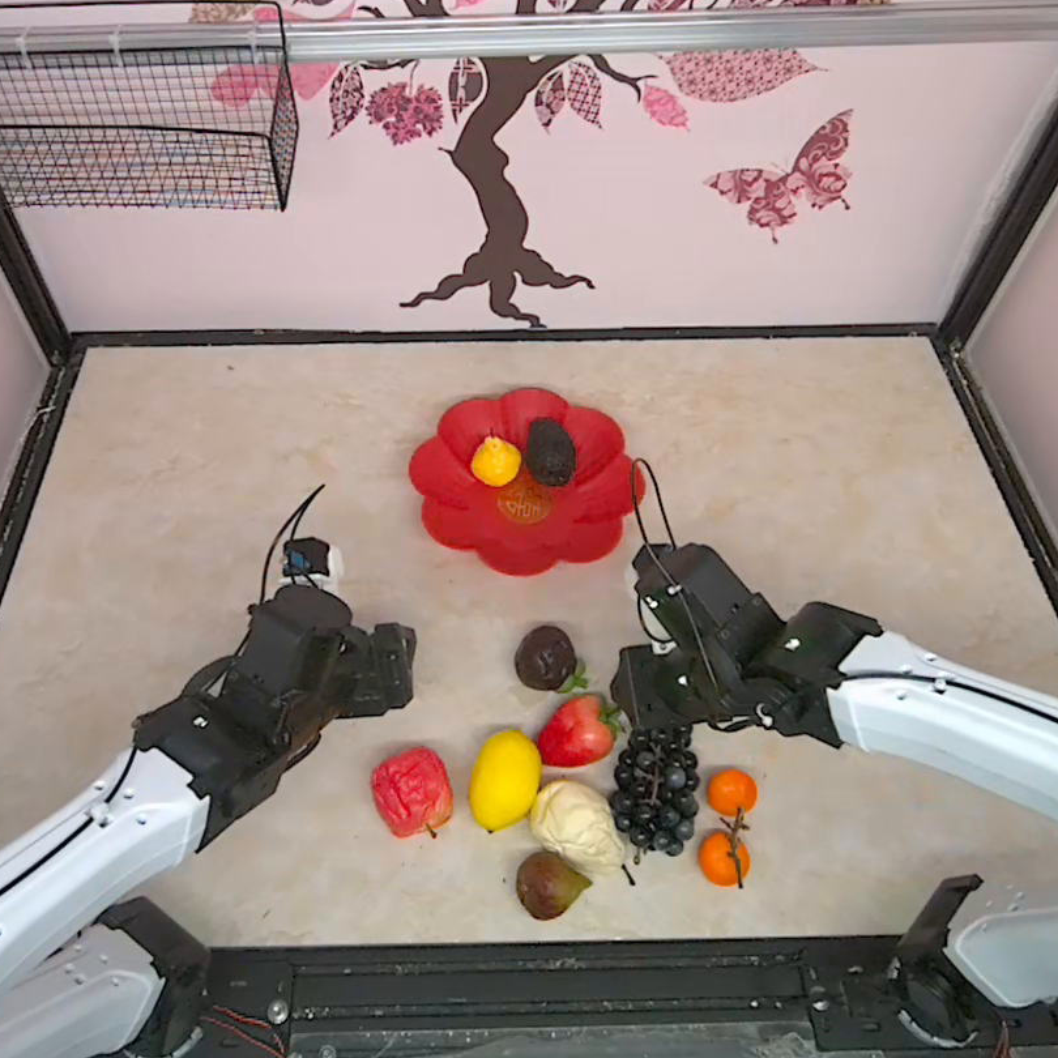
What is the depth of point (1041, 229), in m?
1.11
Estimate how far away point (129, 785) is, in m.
0.56
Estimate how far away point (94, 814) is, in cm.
52.8
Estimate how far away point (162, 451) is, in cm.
113.0
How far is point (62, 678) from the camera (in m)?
0.94
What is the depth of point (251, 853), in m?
0.83
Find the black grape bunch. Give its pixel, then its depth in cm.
(657, 776), 84.3 cm
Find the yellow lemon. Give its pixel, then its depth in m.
(507, 769), 0.832 m
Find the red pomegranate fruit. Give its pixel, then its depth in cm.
(414, 790), 80.8 cm
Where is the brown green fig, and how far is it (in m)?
(547, 886), 0.773 m
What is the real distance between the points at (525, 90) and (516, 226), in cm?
18.4
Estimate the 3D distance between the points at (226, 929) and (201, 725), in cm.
29.5
